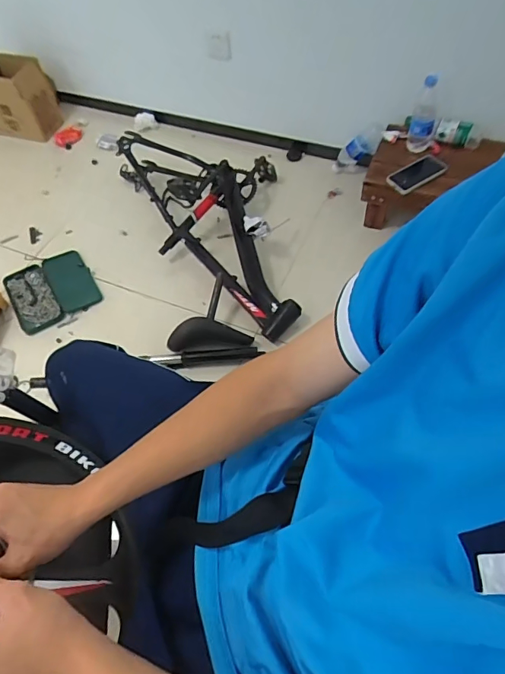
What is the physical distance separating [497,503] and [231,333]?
0.996 m

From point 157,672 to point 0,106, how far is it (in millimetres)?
1974

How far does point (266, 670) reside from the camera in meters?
0.368

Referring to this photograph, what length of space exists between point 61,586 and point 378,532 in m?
0.399

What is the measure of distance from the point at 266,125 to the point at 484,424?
5.393 feet

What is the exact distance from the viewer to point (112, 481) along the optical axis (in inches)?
17.36

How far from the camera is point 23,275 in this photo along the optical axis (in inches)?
56.02

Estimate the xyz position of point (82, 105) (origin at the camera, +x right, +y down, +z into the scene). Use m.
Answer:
(-0.693, -0.944, 1.862)

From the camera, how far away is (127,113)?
1848 mm

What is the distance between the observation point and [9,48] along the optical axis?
5.748 feet

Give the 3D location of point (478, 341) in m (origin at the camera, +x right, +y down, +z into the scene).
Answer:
(0.126, 0.002, 0.255)

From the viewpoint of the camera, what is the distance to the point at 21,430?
0.595 m

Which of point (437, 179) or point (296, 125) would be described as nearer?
point (437, 179)

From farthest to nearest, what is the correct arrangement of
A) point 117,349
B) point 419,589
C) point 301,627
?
1. point 117,349
2. point 301,627
3. point 419,589

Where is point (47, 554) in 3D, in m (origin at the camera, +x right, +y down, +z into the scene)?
(-0.188, 0.200, 0.419)

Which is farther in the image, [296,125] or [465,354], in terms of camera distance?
[296,125]

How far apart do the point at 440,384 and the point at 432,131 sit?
134.2 cm

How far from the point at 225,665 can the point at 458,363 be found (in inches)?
13.58

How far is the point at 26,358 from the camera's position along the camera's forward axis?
49.84 inches

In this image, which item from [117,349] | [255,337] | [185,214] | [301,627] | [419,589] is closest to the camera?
[419,589]

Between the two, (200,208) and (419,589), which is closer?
(419,589)

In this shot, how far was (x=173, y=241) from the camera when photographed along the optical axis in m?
1.410

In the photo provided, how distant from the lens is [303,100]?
1.467m
